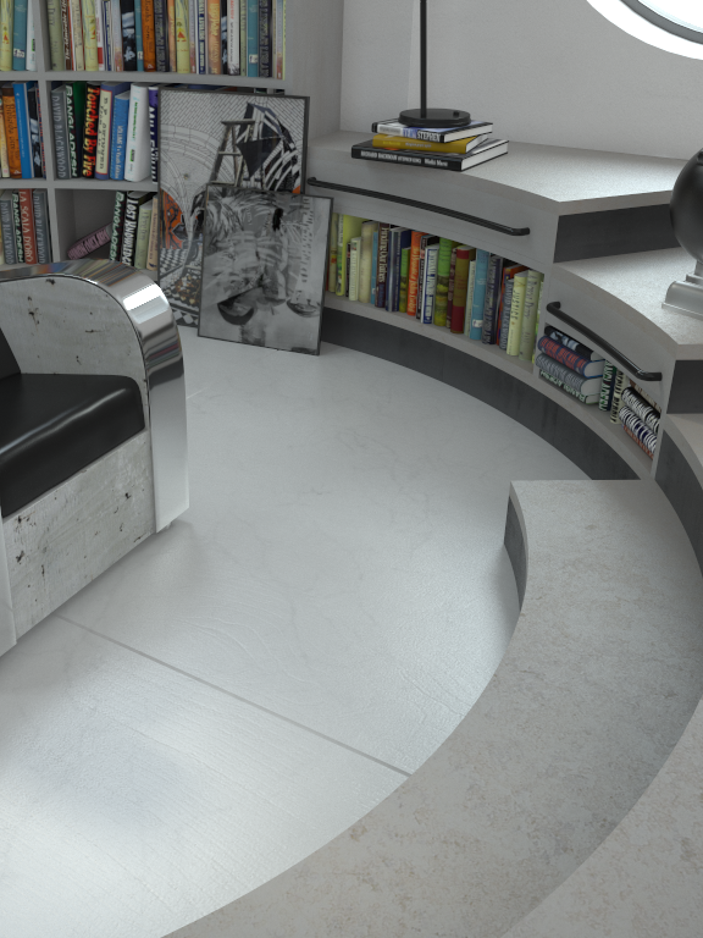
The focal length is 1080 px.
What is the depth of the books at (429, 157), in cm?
354.0
